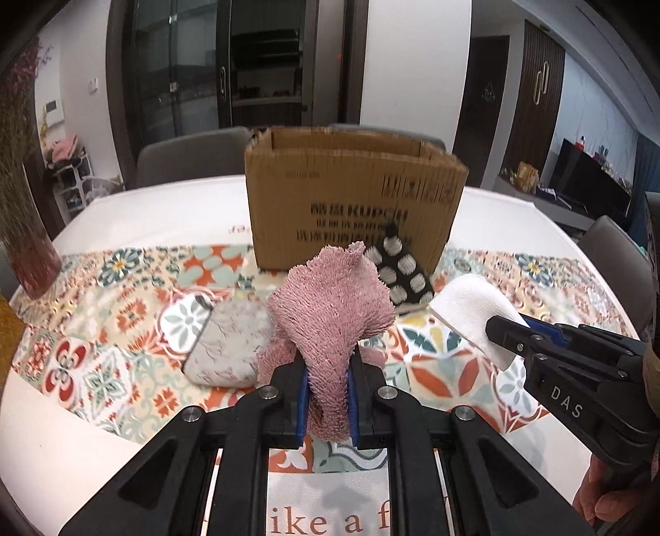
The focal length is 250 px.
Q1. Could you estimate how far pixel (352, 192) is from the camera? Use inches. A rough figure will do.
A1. about 9 in

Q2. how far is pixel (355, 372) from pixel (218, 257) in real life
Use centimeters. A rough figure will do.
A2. about 30 cm

